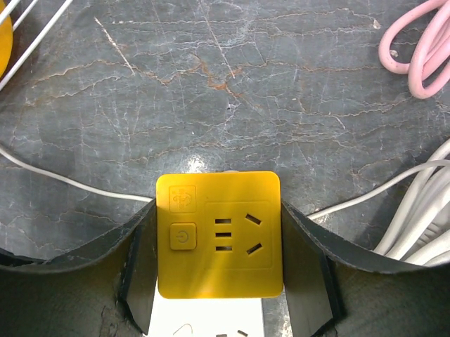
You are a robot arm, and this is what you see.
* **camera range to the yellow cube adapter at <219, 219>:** 12.8cm
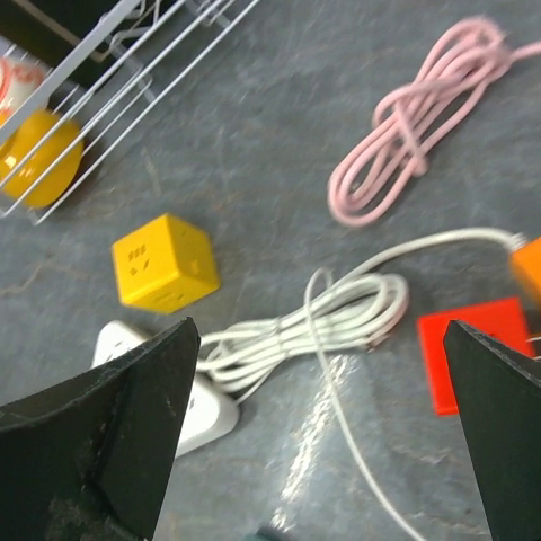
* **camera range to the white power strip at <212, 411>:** 32.8cm
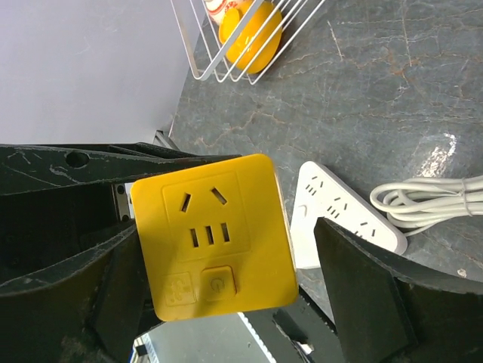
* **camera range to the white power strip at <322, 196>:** 35.5cm
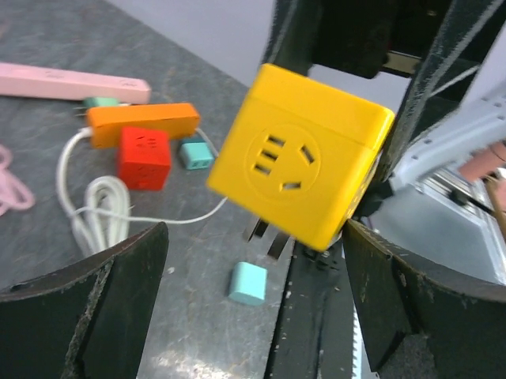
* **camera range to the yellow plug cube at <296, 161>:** 12.1cm
